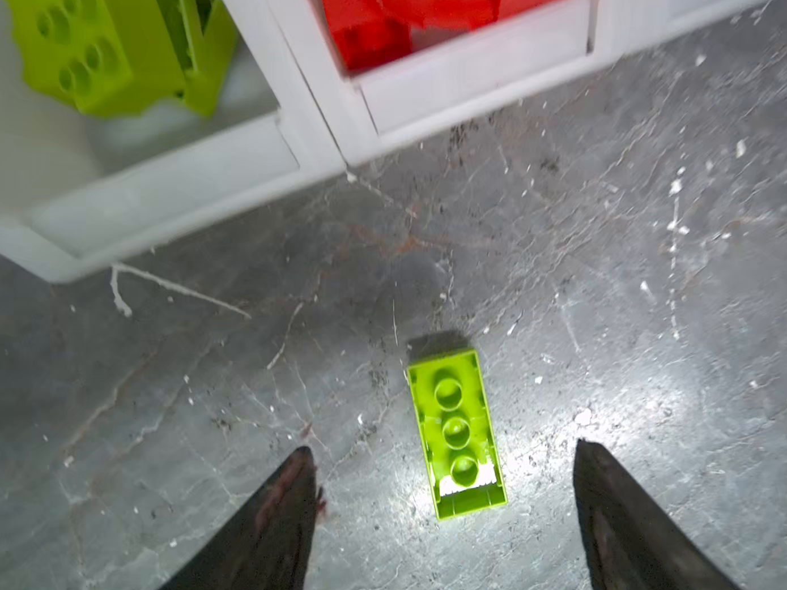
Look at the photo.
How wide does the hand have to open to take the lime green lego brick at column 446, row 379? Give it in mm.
About 31 mm.
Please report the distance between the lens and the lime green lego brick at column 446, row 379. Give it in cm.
About 16.5 cm.
